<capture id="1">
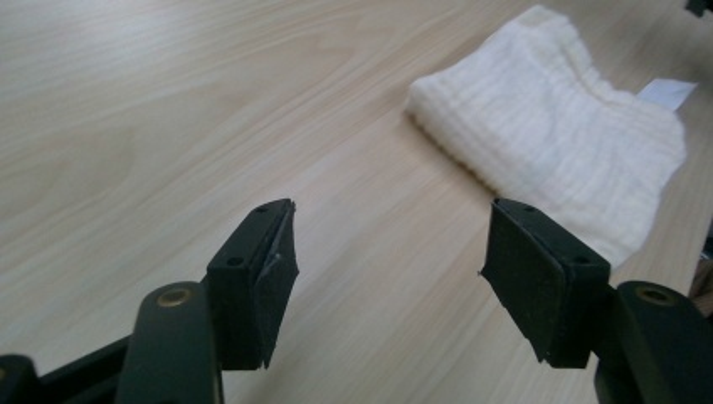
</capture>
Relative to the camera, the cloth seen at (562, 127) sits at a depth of 0.207 m.
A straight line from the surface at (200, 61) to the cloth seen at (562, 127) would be 0.204 m long.
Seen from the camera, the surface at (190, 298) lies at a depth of 0.066 m.
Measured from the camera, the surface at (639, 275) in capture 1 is 0.202 m away.
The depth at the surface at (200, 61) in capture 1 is 0.195 m.
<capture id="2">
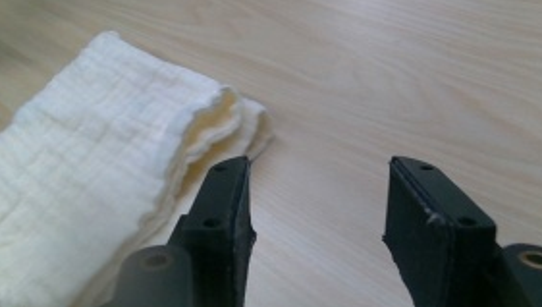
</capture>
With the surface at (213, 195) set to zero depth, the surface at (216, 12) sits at 0.222 m.
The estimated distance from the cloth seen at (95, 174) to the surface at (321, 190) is 0.110 m.
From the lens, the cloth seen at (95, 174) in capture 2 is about 0.207 m away.
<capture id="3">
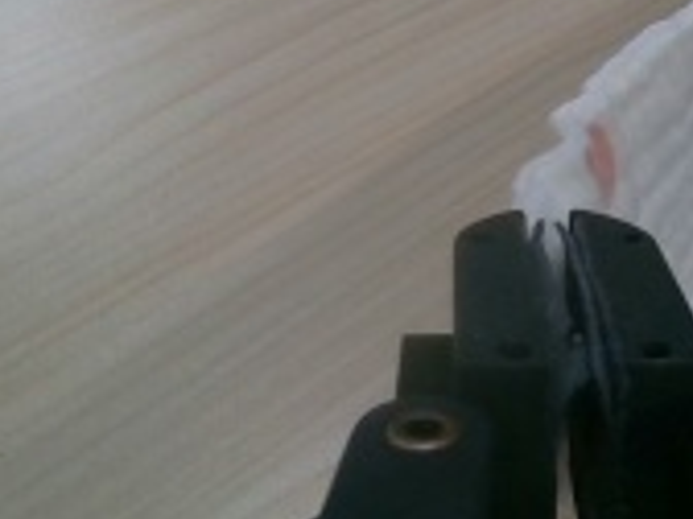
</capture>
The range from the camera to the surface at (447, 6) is 0.282 m.
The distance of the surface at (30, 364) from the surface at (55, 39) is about 0.104 m.
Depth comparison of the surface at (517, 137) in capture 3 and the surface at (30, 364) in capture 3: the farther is the surface at (517, 137) in capture 3.
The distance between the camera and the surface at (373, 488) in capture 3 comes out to 0.067 m.
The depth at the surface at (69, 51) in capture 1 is 0.178 m.
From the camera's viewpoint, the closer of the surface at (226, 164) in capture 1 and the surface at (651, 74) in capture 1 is the surface at (226, 164) in capture 1.
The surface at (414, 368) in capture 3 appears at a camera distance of 0.088 m.
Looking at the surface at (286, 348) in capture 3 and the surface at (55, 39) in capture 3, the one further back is the surface at (55, 39) in capture 3.
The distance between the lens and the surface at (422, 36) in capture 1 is 0.256 m.
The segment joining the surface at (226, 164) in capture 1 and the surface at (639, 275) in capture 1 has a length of 0.229 m.
